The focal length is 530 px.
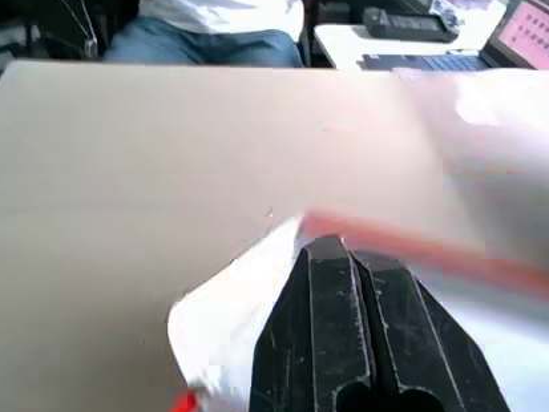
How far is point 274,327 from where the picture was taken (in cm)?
7.4

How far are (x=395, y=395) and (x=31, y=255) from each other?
309mm

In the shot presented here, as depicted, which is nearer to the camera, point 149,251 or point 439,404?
point 439,404

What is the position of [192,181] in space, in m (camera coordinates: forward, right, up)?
(0.390, -0.060, 0.018)

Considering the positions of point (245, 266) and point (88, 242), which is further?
point (88, 242)

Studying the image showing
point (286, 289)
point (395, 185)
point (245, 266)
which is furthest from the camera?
point (395, 185)

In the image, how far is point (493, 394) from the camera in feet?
0.200

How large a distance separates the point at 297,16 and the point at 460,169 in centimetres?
80.0

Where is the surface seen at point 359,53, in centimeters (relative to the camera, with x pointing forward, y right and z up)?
(114.0, 18.4, 32.7)

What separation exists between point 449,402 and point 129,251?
29.1 centimetres

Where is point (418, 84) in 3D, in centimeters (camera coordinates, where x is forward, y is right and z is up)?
(55.8, 15.3, 13.0)

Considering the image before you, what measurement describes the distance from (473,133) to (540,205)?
0.370 ft

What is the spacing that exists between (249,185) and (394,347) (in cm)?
32.9

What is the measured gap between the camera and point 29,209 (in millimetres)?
360

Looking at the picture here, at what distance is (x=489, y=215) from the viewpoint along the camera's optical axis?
0.375 m

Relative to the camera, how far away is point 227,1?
1057mm

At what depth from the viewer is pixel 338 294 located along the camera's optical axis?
0.074m

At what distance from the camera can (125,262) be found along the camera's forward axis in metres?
0.320

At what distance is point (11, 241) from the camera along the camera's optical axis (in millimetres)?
333

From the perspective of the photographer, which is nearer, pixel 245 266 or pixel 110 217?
pixel 245 266

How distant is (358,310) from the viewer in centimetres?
7.0

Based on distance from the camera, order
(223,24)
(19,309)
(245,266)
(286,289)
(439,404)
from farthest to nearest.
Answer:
(223,24) > (19,309) > (245,266) > (286,289) > (439,404)

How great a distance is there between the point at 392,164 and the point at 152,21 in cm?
81.2
